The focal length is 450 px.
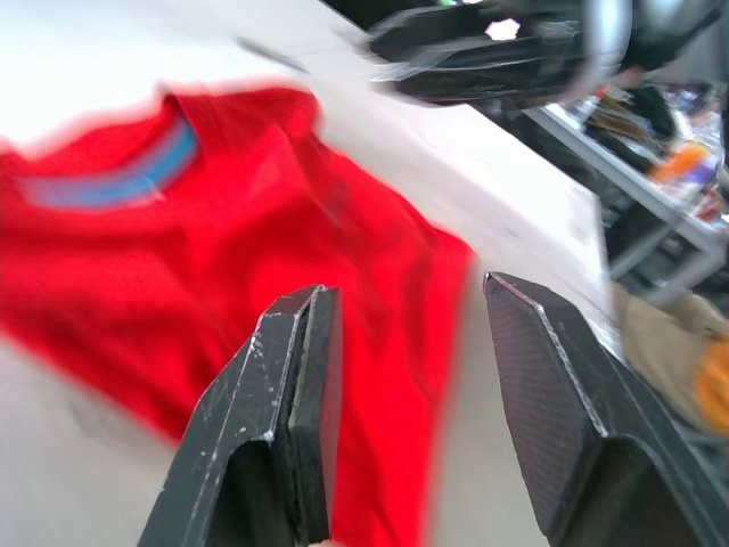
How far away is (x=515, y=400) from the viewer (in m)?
0.08

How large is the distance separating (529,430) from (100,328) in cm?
11.7

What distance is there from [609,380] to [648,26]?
21.7cm

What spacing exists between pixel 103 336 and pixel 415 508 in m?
0.11

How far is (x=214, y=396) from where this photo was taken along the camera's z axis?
0.06 m

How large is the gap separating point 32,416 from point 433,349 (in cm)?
14.8

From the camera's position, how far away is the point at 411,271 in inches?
9.32

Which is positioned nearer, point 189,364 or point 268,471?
point 268,471

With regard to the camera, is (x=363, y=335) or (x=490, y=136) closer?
(x=363, y=335)

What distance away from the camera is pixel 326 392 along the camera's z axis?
6.4 centimetres

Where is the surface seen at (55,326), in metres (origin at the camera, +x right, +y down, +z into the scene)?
(-0.087, 0.016, 0.125)

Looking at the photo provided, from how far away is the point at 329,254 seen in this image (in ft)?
0.68

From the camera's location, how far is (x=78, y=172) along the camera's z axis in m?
0.17

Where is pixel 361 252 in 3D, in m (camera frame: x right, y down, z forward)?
(-0.002, -0.009, 0.222)

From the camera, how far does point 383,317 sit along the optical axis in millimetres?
199

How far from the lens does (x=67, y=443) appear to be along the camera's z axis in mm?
117

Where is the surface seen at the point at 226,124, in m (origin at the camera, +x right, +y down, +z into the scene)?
(-0.069, -0.073, 0.222)

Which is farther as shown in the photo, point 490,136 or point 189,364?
point 490,136

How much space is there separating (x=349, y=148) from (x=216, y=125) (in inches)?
5.00

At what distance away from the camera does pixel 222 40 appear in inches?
14.25

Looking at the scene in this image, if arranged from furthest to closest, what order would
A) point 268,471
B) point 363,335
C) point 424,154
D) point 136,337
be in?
point 424,154, point 363,335, point 136,337, point 268,471

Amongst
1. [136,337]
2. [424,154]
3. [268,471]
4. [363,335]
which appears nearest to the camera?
[268,471]

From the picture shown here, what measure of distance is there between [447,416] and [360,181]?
0.15m
